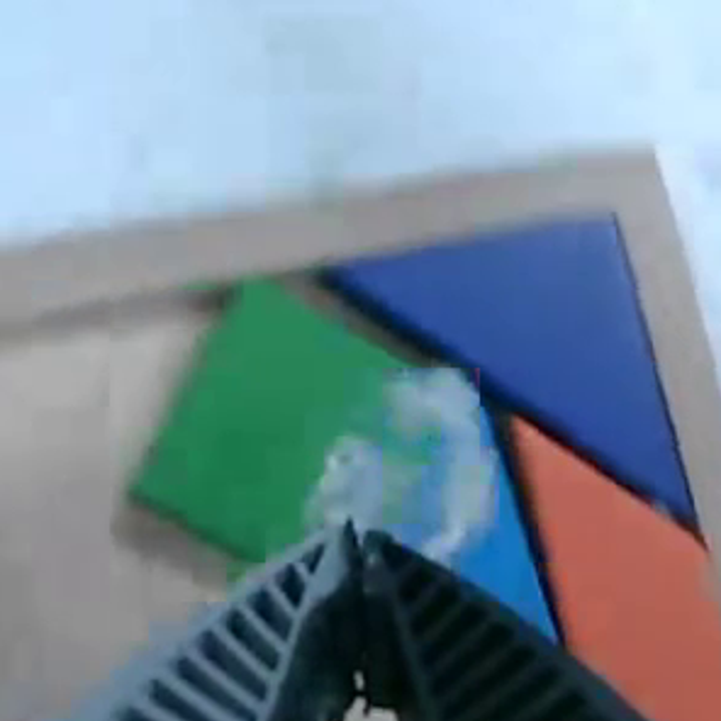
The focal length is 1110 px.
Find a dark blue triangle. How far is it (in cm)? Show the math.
Location: (532, 332)
Endpoints: (505, 410), (625, 241)
Span in pixels = √((625 - 505)² + (410 - 241)²) = 207 px
Actual span ≈ 3.1 cm
Depth = focal length · actual span / span in pixels = 1110 · 3.1 / 207 = 16.6 cm
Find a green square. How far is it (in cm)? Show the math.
Location: (264, 422)
Endpoints: (207, 536), (329, 319)
Span in pixels = √((329 - 207)² + (536 - 319)²) = 249 px
Actual span ≈ 3.3 cm
Depth = focal length · actual span / span in pixels = 1110 · 3.3 / 249 = 14.7 cm
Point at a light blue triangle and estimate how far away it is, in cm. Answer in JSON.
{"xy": [495, 527], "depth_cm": 15.1}
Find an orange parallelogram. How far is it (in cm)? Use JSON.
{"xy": [646, 636], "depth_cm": 15.3}
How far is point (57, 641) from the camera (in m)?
0.14
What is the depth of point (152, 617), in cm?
14.6
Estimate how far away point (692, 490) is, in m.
0.16
